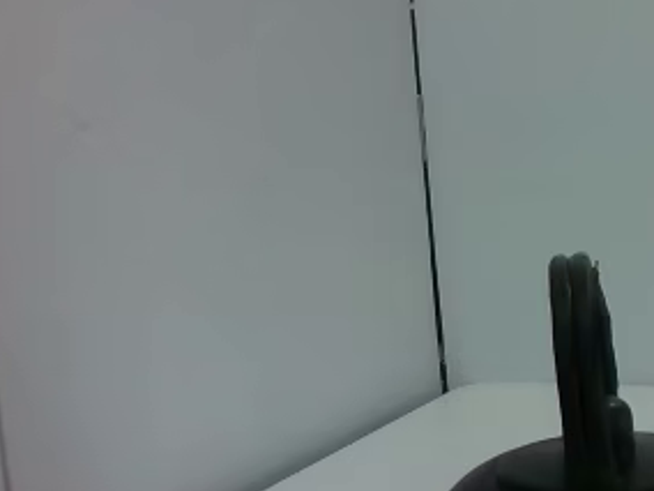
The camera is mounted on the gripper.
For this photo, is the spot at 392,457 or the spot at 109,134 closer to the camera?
spot at 109,134

